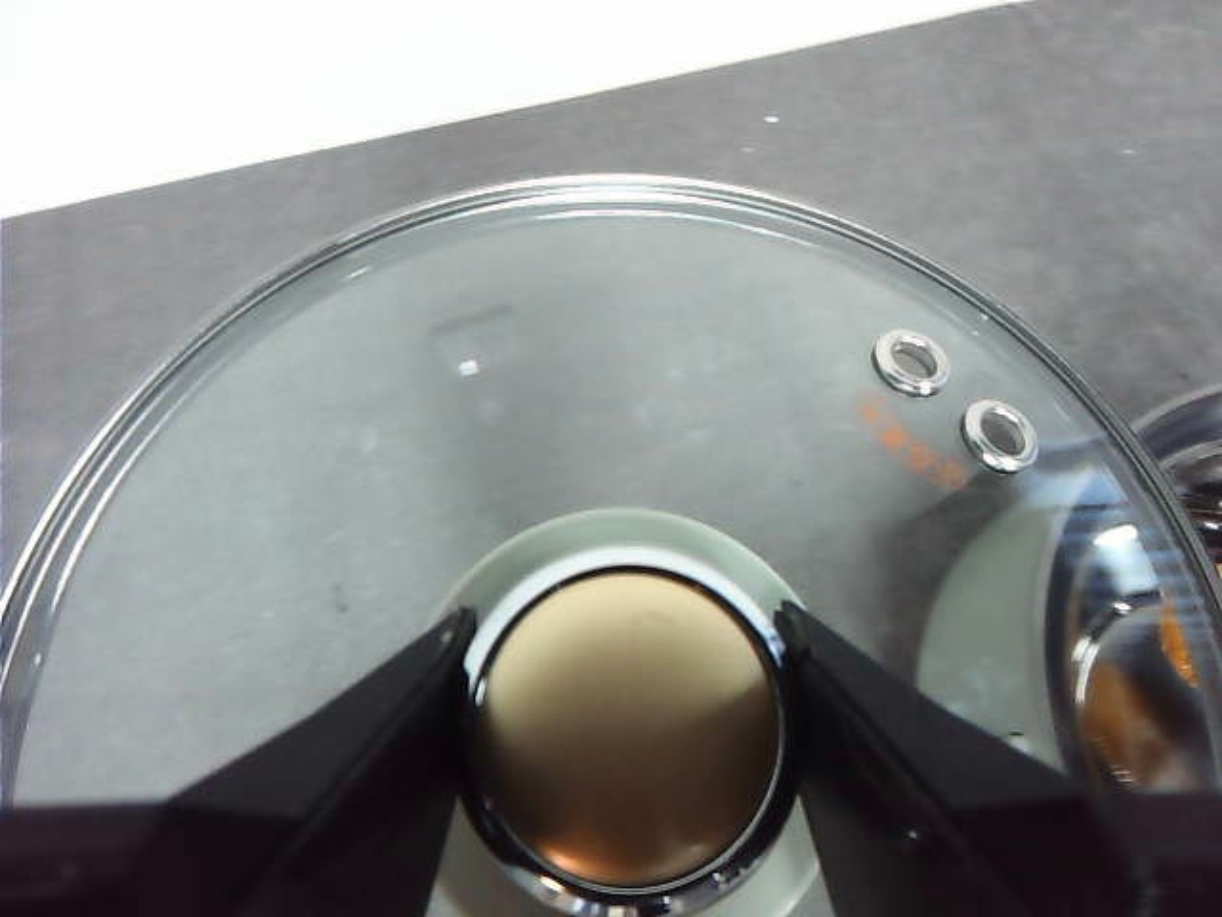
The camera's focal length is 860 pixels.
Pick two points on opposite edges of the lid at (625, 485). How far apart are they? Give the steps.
Actual size ≈ 19.9 cm
Opposite edges: (60, 493), (1156, 478)
Size in the image = √((1156 - 60)² + (493 - 478)²) = 1096 px
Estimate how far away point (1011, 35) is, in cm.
59.3
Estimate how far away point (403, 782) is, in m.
0.096
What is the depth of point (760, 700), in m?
0.103
